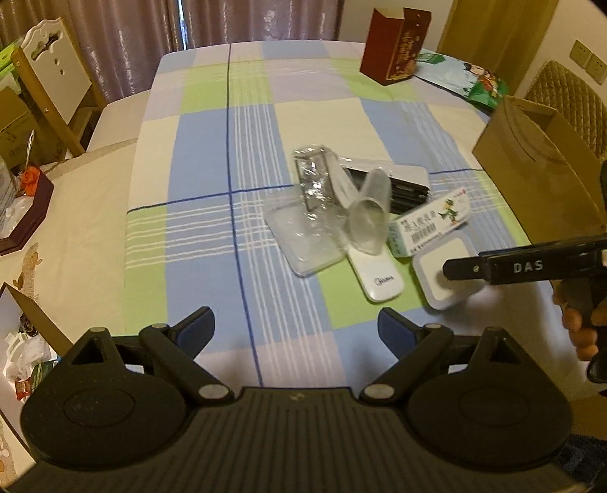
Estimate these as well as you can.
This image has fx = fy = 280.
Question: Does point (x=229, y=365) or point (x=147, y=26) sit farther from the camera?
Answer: point (x=147, y=26)

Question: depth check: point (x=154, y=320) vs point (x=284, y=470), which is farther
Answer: point (x=154, y=320)

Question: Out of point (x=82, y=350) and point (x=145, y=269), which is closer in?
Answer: point (x=82, y=350)

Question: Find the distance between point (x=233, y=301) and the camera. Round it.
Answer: 25 centimeters

